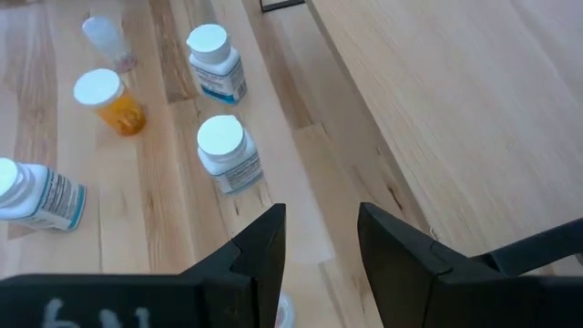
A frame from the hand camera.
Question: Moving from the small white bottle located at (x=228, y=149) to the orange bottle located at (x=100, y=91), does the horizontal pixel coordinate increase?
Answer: no

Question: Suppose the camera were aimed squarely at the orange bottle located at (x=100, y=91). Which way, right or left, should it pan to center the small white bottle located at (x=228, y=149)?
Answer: right

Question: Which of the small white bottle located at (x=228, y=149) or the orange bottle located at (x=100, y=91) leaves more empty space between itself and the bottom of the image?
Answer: the orange bottle

